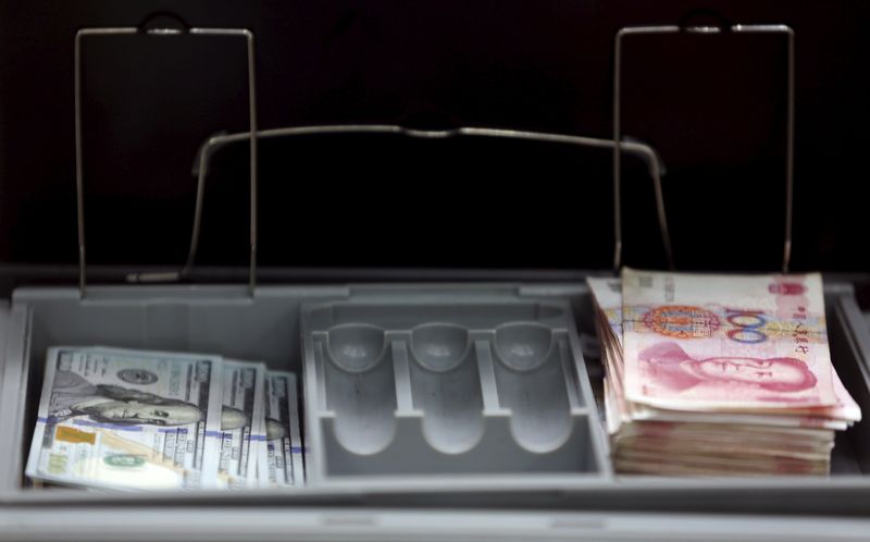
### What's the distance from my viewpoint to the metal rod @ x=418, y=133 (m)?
0.80 m.

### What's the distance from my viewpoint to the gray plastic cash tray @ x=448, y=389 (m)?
0.78 m.

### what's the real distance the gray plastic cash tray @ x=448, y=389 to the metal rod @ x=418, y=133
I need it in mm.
111 mm.

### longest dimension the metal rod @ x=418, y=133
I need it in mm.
195 mm.

